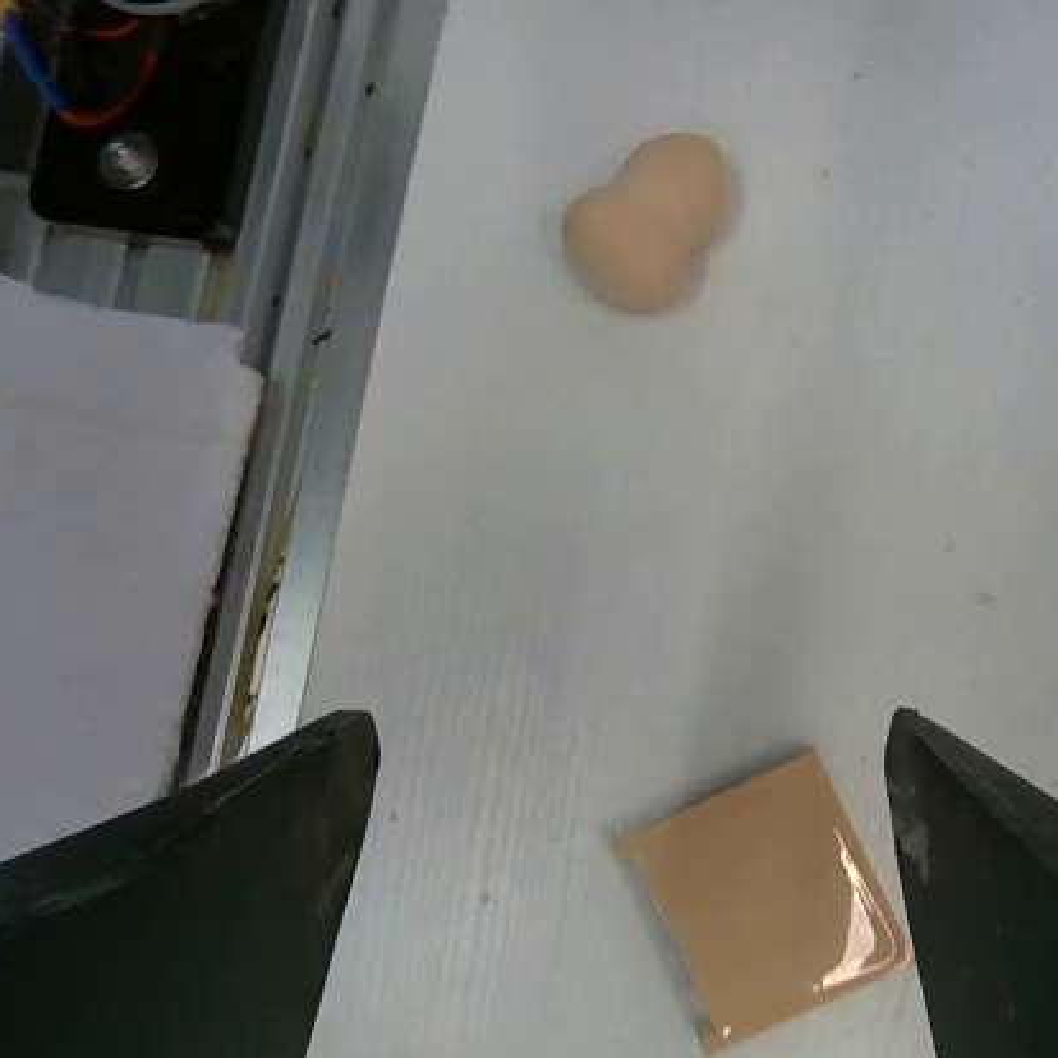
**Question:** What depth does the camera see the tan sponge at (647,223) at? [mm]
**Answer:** 288 millimetres

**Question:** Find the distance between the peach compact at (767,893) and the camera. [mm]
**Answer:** 291 millimetres

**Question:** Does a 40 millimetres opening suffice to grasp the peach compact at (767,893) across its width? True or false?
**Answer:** false

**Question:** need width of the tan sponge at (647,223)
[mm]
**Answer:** 59 millimetres

